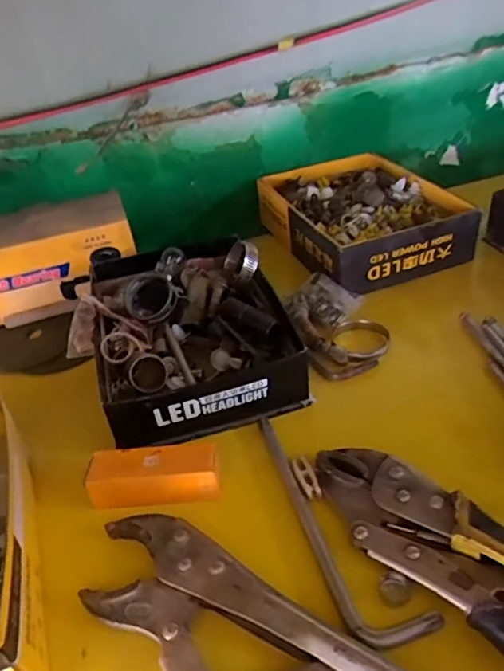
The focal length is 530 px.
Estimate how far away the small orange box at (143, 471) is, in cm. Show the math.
Opposite edges: (84, 482), (217, 470)
Actual span ~ 8.6 cm
Span in pixels = sqrt((217 - 84)**2 + (482 - 470)**2) = 134 px
Depth = focal length * actual span / span in pixels = 530 * 8.6 / 134 = 34.0 cm
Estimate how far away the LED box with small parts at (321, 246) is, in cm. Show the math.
Opposite edges: (279, 243), (467, 201)
Actual span ~ 21.2 cm
Span in pixels = sqrt((467 - 279)**2 + (243 - 201)**2) = 193 px
Depth = focal length * actual span / span in pixels = 530 * 21.2 / 193 = 58.2 cm
